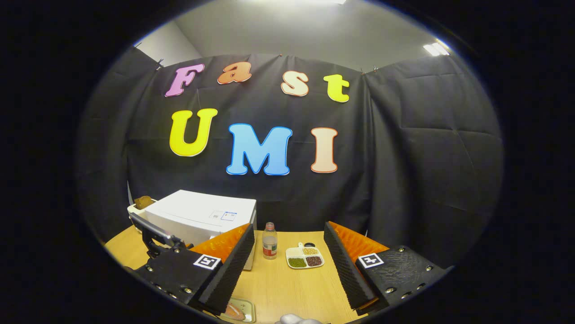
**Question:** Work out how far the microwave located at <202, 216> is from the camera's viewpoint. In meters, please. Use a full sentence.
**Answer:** The depth of the microwave located at <202, 216> is 0.390 meters.

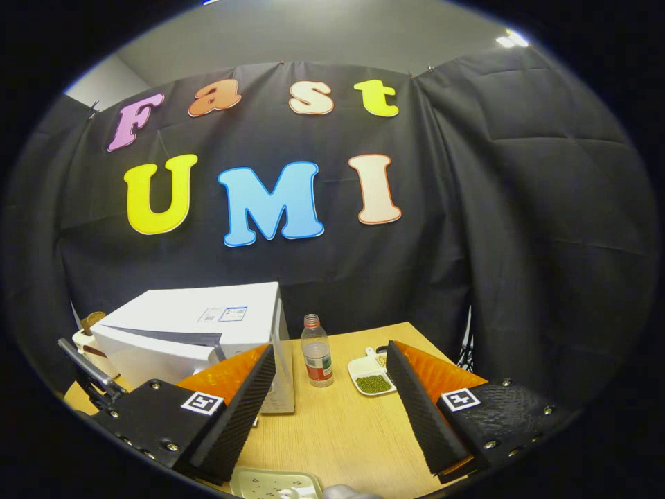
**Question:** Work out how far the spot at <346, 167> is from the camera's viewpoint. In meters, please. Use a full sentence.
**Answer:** The depth of the spot at <346, 167> is 0.725 meters.

